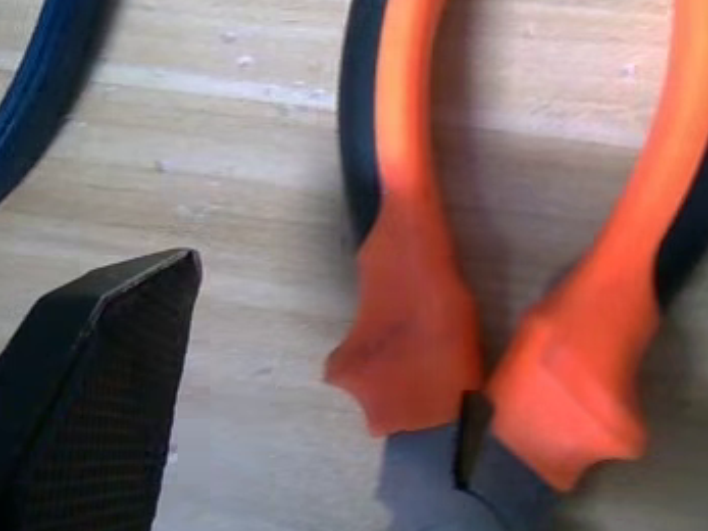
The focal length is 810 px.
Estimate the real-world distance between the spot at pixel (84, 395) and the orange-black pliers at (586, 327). 2.4 in.
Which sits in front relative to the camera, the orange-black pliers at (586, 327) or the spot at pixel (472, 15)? The orange-black pliers at (586, 327).
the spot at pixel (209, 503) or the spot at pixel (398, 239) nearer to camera The spot at pixel (398, 239).
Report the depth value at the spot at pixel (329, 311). 5.1 in.
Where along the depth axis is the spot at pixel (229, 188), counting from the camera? 5.4 in.
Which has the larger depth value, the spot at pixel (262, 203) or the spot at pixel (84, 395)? The spot at pixel (262, 203).
